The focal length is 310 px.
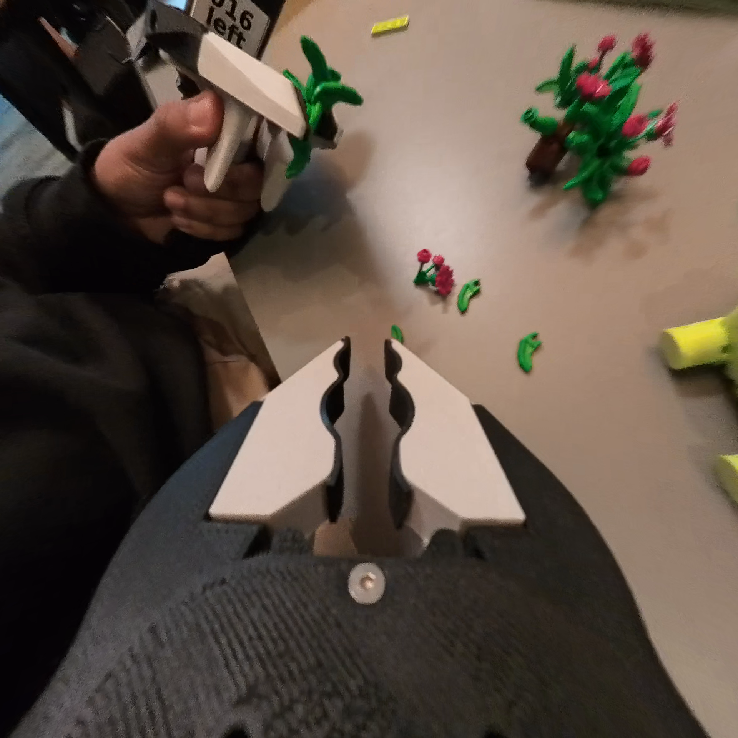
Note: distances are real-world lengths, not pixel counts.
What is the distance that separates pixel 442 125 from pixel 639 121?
0.122 m

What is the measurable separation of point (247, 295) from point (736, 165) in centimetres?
26.9

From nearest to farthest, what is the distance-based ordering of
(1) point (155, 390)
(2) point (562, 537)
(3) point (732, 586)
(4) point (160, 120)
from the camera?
(2) point (562, 537)
(3) point (732, 586)
(4) point (160, 120)
(1) point (155, 390)

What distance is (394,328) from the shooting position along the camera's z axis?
0.172m

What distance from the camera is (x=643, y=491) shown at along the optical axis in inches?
4.62

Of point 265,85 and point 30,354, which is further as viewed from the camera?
point 30,354

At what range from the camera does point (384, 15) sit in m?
0.264

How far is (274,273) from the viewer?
0.726ft

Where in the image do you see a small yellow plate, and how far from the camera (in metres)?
(390,26), 0.251 metres

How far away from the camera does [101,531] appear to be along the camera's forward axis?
0.517 feet

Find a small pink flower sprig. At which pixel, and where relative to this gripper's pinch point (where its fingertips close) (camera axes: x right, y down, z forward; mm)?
(435, 273), offset (36, -37, 13)

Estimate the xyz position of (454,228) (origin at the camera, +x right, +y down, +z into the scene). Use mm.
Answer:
(50, -82, 180)

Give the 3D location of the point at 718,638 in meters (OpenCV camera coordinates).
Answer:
(0.113, 0.087, 0.100)

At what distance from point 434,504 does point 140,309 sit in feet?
0.878

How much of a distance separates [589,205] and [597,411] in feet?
0.344

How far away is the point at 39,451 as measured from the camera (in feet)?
0.501

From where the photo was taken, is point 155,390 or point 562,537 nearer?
point 562,537

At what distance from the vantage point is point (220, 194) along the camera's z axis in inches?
7.54

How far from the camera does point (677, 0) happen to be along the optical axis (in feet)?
0.549
